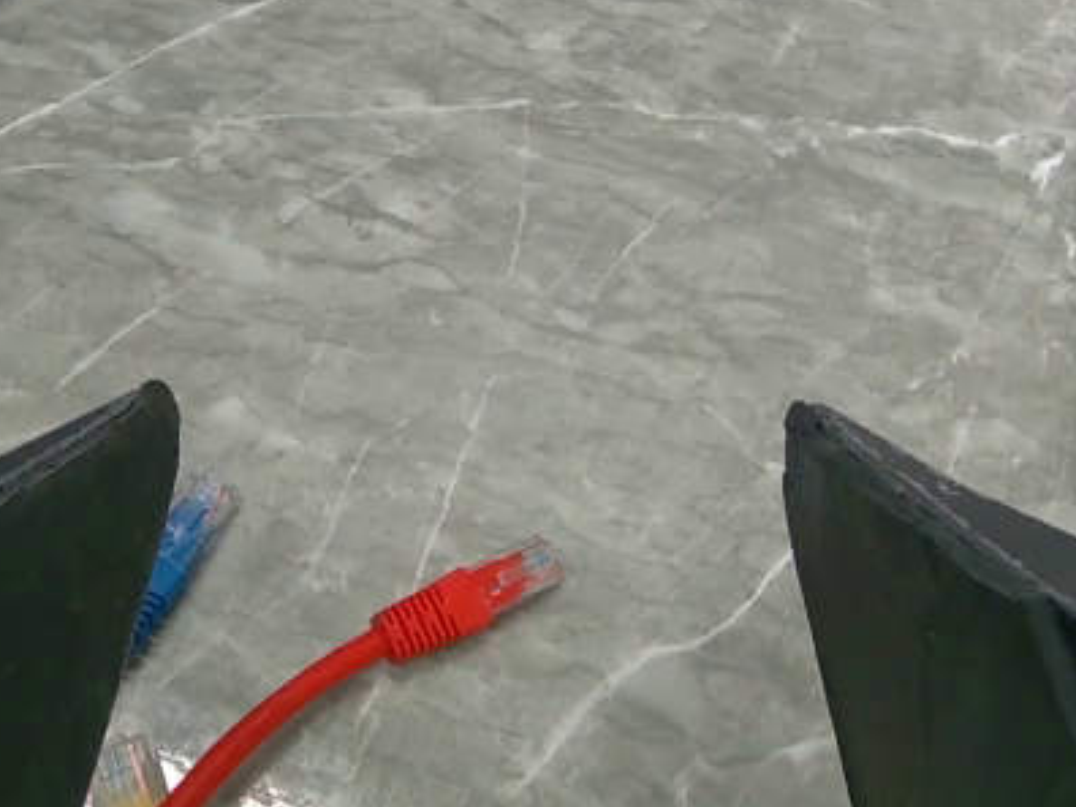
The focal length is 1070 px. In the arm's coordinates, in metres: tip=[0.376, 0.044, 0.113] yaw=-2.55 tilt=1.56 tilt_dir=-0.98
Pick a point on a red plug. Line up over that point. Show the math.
Red plug: pixel (457, 607)
Where the gripper would land: (418, 645)
Error right in the image: about 0.008 m
Error up in the image: about 0.009 m
Image right, in the arm's axes = (cos(yaw), sin(yaw)) = (cos(-2.55), sin(-2.55)) = (-0.830, -0.558)
Image up, in the arm's axes = (-sin(yaw), cos(yaw)) = (0.558, -0.830)
Move = error right * image right + error up * image up = 0.008 * (-0.830, -0.558) + 0.009 * (0.558, -0.830) = (-0.002, -0.012) m
Goal = tip + move = (0.376, 0.044) + (-0.002, -0.012) = (0.374, 0.032) m
Distance to move = sqrt((-0.002)^2 + (-0.012)^2) = 0.012 m
Already lined up (within 0.02 m)? 0.012 < 0.02, so yes
